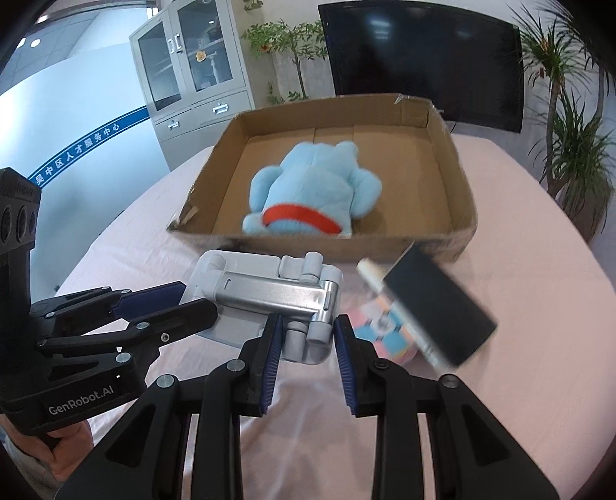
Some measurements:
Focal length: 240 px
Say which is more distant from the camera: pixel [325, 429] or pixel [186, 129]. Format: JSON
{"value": "pixel [186, 129]"}

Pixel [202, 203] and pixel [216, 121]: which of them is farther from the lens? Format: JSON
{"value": "pixel [216, 121]"}

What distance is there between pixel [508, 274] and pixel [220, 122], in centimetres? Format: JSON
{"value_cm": 144.9}

